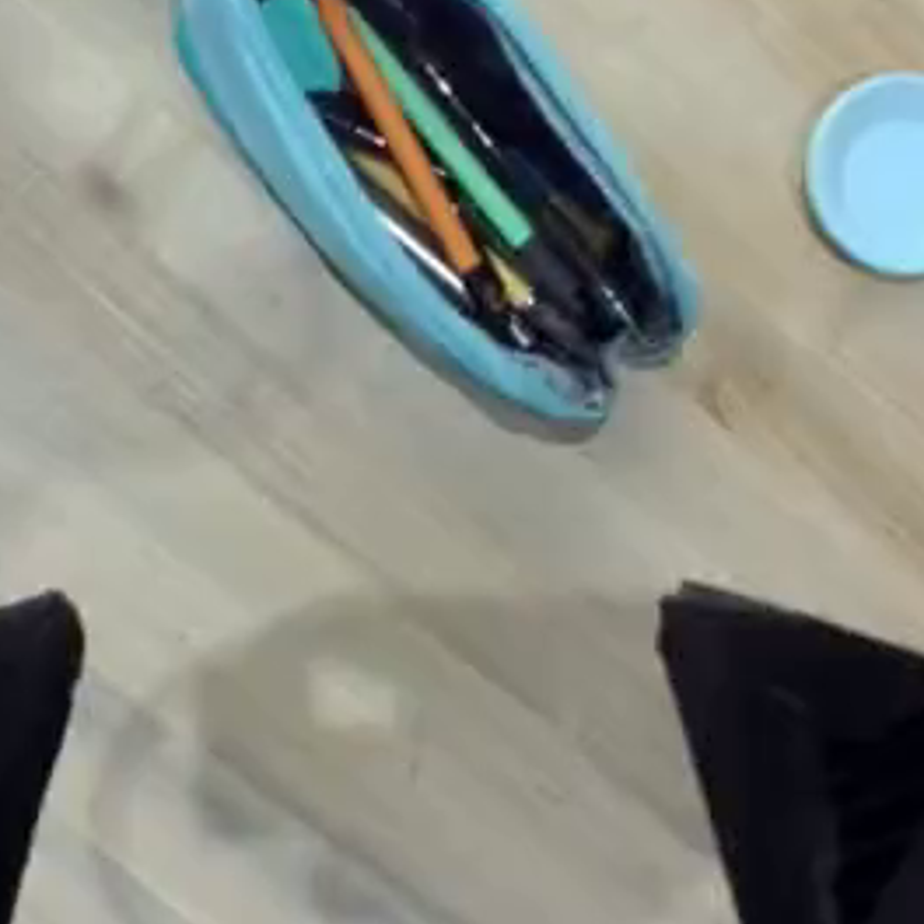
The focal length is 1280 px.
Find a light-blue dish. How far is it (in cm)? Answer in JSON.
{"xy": [901, 152], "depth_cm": 50.6}
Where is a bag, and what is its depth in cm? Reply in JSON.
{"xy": [568, 302], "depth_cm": 47.1}
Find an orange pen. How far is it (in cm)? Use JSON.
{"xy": [334, 12], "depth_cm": 45.5}
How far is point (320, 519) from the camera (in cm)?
50.0
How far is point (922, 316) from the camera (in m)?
0.515
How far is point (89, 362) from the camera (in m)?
0.494
